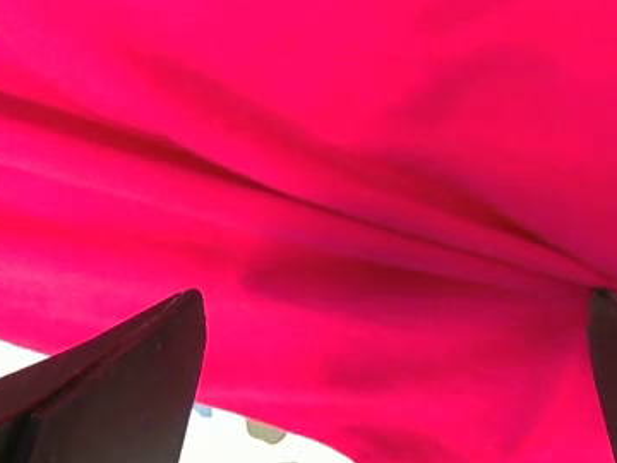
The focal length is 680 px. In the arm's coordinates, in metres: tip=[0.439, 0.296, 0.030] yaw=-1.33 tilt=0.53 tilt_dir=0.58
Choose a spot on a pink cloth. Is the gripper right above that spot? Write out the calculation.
Pink cloth: pixel (400, 78)
Going straight down, the gripper lands at: (407, 278)
Error right in the picture ≈ 0.000 m
Error up in the picture ≈ 0.049 m
Picture right, in the arm's axes = (cos(yaw), sin(yaw)) = (cos(-1.33), sin(-1.33)) = (0.238, -0.971)
Picture up, in the arm's axes = (-sin(yaw), cos(yaw)) = (0.971, 0.238)
Move = error right · picture right + error up · picture up = 0.000 · (0.238, -0.971) + 0.049 · (0.971, 0.238) = (0.048, 0.012) m
Target = tip + move = (0.439, 0.296) + (0.048, 0.012) = (0.487, 0.308) m
Length of the move = √(0.048² + 0.012²) = 0.049 m
Lined up (within 0.02 m)? 0.049 ≥ 0.02, so no
